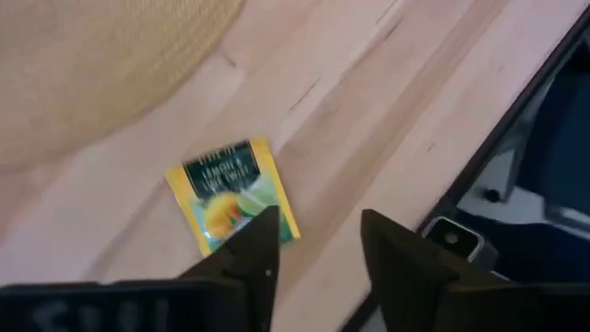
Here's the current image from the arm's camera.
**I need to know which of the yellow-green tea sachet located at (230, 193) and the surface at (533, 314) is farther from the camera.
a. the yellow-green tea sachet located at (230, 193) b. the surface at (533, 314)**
a.

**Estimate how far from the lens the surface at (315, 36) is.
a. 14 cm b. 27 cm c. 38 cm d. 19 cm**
d.

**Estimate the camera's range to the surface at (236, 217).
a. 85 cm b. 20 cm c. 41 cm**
b.

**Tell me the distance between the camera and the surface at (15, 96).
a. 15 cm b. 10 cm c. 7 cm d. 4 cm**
a.

